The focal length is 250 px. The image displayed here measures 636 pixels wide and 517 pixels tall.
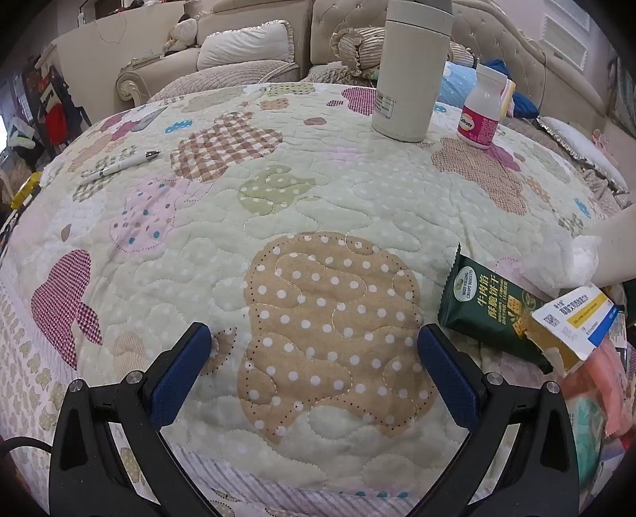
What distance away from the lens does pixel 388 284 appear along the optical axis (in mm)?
128

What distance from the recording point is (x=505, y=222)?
15.7cm

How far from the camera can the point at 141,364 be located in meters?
0.098

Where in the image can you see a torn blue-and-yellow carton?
(572, 322)

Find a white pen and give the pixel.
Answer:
[119,165]

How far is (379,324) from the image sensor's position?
0.378ft

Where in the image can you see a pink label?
[477,125]

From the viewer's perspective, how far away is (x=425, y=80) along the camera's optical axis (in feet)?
0.541

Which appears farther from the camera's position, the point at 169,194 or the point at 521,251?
the point at 169,194

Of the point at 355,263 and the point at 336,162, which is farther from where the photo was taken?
the point at 336,162

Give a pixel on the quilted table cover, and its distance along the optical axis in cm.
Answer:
(278, 207), 16.1 cm

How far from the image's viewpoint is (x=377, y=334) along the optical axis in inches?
4.42

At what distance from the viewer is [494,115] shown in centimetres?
19.3

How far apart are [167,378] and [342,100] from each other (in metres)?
0.358

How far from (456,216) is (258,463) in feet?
0.636

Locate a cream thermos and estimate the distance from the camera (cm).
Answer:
[409,67], 15.7 cm

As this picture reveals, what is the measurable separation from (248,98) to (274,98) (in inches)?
1.92

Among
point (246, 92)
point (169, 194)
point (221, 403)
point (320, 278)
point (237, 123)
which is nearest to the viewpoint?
point (221, 403)

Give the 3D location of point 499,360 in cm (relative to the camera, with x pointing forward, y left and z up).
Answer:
(9.8, -10.2, -5.5)

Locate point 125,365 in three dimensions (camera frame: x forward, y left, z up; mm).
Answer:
(96, 105, -58)

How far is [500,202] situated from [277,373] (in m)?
0.223

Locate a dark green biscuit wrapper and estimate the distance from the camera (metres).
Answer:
[489,310], 0.102 metres

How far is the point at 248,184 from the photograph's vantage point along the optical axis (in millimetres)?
176
